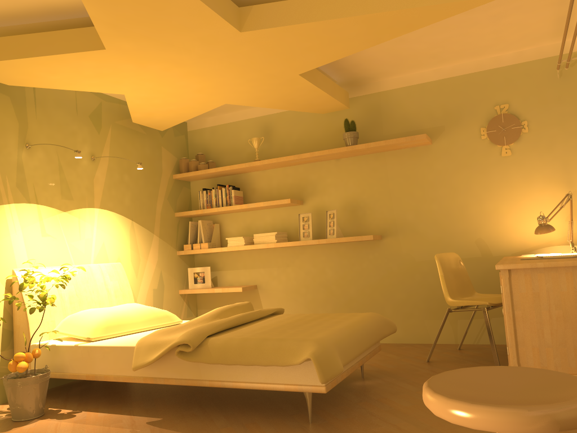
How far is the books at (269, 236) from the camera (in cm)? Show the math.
Edge pixels: (253, 235), (287, 235)
True size ~ 33.3 cm
Size in the image = 287 - 253 = 34 px
Focal length ~ 500 px
Depth = focal length * true size / size in the image = 500 * 33.3 / 34 = 489.7 cm
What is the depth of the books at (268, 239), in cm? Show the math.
Edge pixels: (253, 240), (287, 239)
True size ~ 33.4 cm
Size in the image = sqrt((287 - 253)**2 + (240 - 239)**2) = 34 px
Depth = focal length * true size / size in the image = 500 * 33.4 / 34 = 491.2 cm
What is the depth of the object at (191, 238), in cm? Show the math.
Edge pixels: (195, 222), (188, 250)
True size ~ 30.5 cm
Size in the image = sqrt((195 - 188)**2 + (250 - 222)**2) = 29 px
Depth = focal length * true size / size in the image = 500 * 30.5 / 29 = 525.9 cm
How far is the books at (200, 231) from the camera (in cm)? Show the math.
Edge pixels: (200, 220), (200, 243)
True size ~ 23.8 cm
Size in the image = 243 - 220 = 23 px
Depth = focal length * true size / size in the image = 500 * 23.8 / 23 = 517.4 cm
